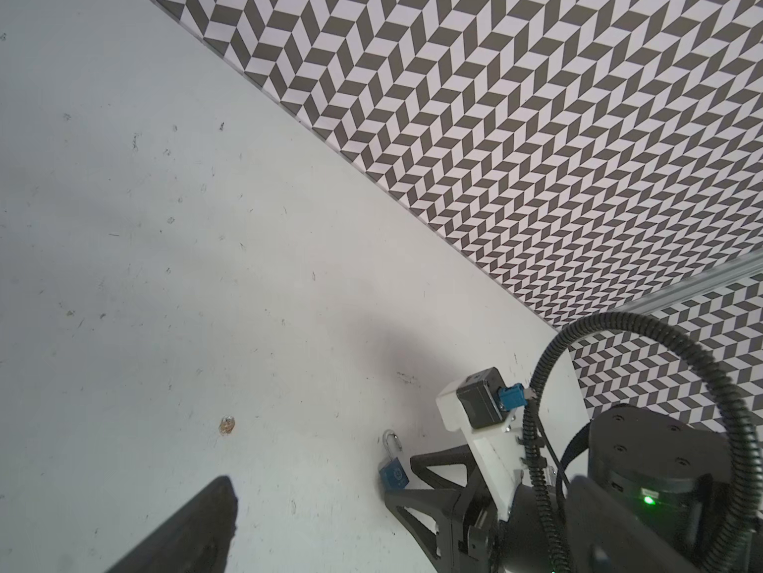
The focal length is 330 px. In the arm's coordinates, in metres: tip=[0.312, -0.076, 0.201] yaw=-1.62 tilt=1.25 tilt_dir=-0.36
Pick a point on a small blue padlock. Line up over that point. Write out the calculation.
Small blue padlock: at (392, 472)
Spot straight below the gripper: (184, 545)
Offset right in the picture ≈ 0.160 m
Offset up in the picture ≈ 0.061 m
Picture right, in the arm's axes = (cos(yaw), sin(yaw)) = (cos(-1.62), sin(-1.62)) = (-0.049, -0.999)
Picture up, in the arm's axes = (-sin(yaw), cos(yaw)) = (0.999, -0.049)
Move = offset right × picture right + offset up × picture up = 0.160 × (-0.049, -0.999) + 0.061 × (0.999, -0.049) = (0.053, -0.163) m
Target = tip + move = (0.312, -0.076) + (0.053, -0.163) = (0.365, -0.239) m
Length of the move = √(0.053² + (-0.163)²) = 0.171 m
Already lined up (within 0.02 m)? 0.171 ≥ 0.02, so no
